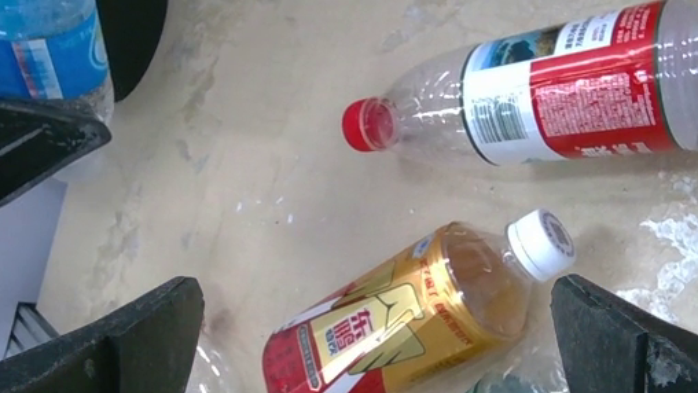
From the camera's view, which way should the red cap near (368,124) be slid if it is meant to get closer to the red-and-white label near (562,100) sideways: left or right?
Right
Which side of the red cap near (368,124) needs a block so the red-and-white label near (562,100) can't slide sideways into it, left or right, from the camera's view?
Right
